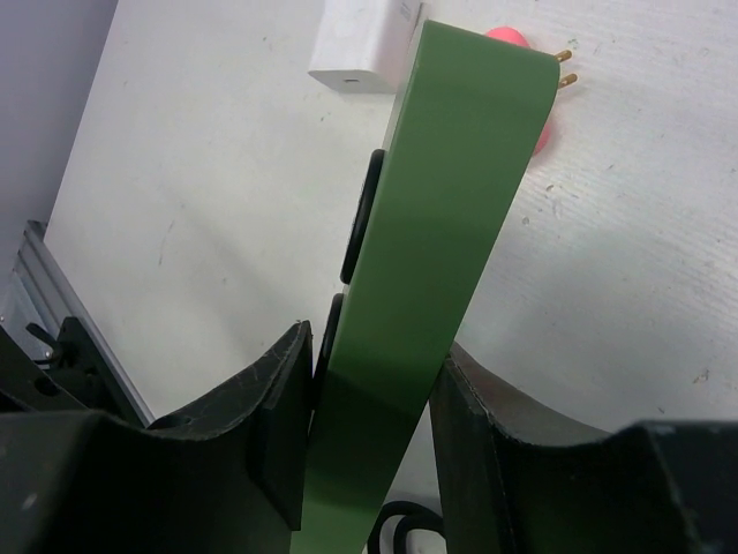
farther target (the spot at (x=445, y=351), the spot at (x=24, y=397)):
the spot at (x=24, y=397)
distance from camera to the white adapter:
247mm
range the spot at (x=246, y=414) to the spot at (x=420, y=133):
63mm
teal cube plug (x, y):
no teal cube plug in view
